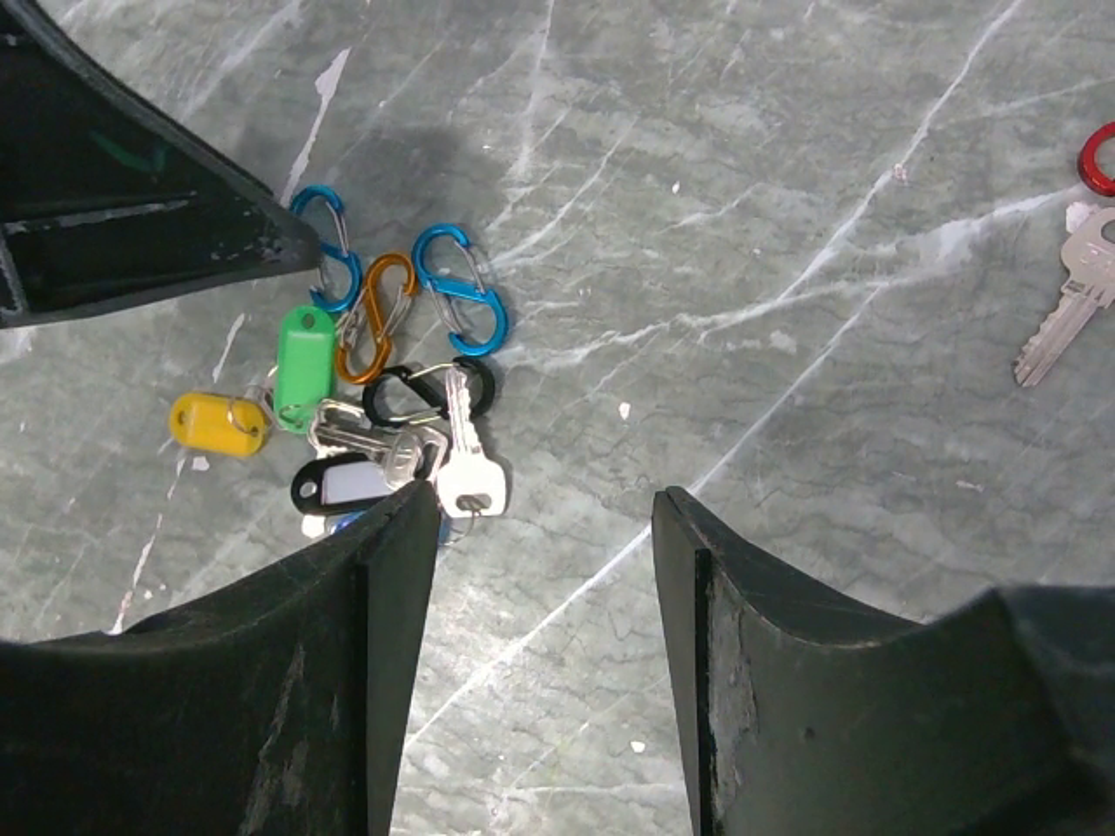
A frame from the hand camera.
Suppose you stand behind the camera facing the same way. Which shoulder, left or right, is the green tag at (x=307, y=331) farther from?
[A] left
[B] right
B
Suppose someone exchanges the positions of the silver key at (x=1086, y=253) and the green tag at (x=307, y=331); where would the green tag at (x=307, y=331) sit relative to the silver key at (x=1086, y=253) in the photo, left or right?
[A] right
[B] left
A
Of the silver key at (x=1086, y=253) or the yellow tag at (x=206, y=422), which would a right-moving sweep hit last?
[A] the yellow tag
[B] the silver key
B
